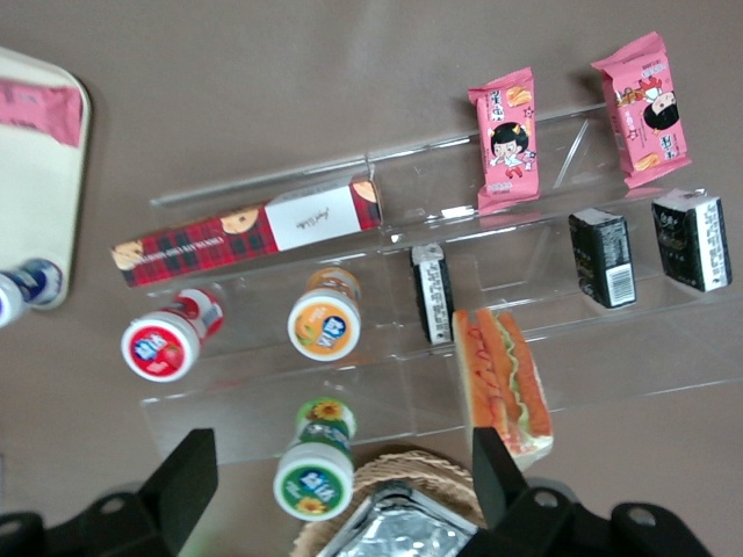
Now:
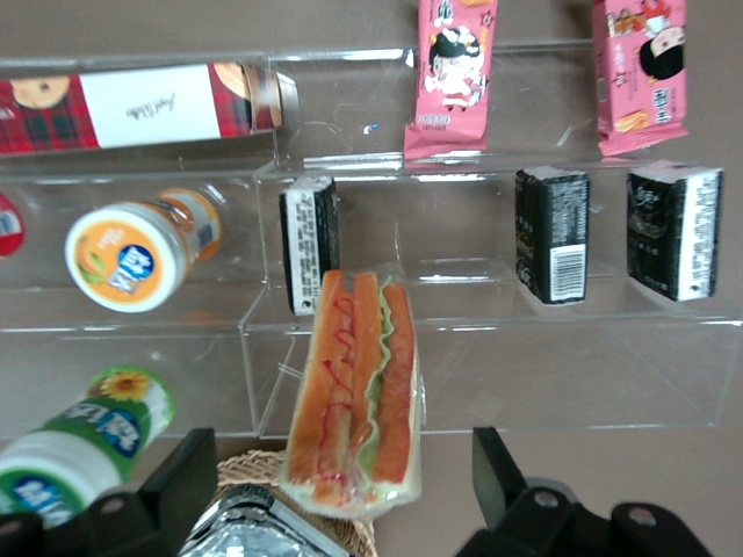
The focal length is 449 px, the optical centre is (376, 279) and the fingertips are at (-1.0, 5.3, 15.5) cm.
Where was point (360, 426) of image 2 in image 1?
[513, 408]
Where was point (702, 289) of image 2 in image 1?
[722, 280]
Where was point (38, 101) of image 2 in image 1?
[238, 228]
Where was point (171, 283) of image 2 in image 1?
[357, 337]
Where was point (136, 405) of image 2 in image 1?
[340, 422]
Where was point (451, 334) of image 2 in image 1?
[542, 341]
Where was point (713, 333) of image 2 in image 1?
[737, 311]
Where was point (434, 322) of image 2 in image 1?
[528, 333]
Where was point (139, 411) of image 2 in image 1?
[343, 426]
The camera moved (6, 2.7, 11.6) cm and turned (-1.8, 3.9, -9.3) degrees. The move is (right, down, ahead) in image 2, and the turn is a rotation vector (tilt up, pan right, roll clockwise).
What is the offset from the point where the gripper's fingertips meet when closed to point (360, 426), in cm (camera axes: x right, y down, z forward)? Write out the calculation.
Match in image 1: (513, 408)
Lens distortion: small
With the camera's turn undone = (513, 408) rotated by (1.8, -3.9, 9.3) degrees = (459, 408)
Parallax in x = 459 − 360 = 99 px
Pixels from centre = 459 − 376 = 83 px
Depth = (focal length × move right − pixels from centre × move ahead) / parallax = (449 × 6 − 83 × 11.6) / 99 = (2694 − 962.8) / 99 = 1731.2 / 99 = 17.5 cm
Right of the camera = (x − centre x) × depth / focal length = (360 − 376) × 17.5 / 449 = -0.6 cm
Down from the camera = (y − centre y) × depth / focal length = (426 − 279) × 17.5 / 449 = 5.7 cm
Offset = (right, down, depth) − fingertips = (-0.6, 5.7, 17.5) − (-1.0, 5.3, 15.5) = (0.4, 0.4, 2.0) cm
Would the fingertips close on that exact spot? no
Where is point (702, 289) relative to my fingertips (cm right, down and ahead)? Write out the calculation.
Match in image 1: (722, 280)
Lens distortion: small
With the camera's turn undone = (722, 280) rotated by (1.8, -3.9, 9.3) degrees = (672, 317)
Parallax in x = 672 − 702 = -30 px
Pixels from centre = 672 − 376 = 296 px
Depth = (focal length × move right − pixels from centre × move ahead) / parallax = (449 × 6 − 296 × 11.6) / (-30) = (2694 − 3433.6) / (-30) = -739.6 / (-30) = 24.7 cm
Right of the camera ≈ 18.2 cm
Down from the camera ≈ 0.6 cm
Offset = (right, down, depth) − fingertips = (18.2, 0.6, 24.7) − (-1.0, 5.3, 15.5) = (19.2, -4.7, 9.2) cm
Would the fingertips close on that exact spot? no
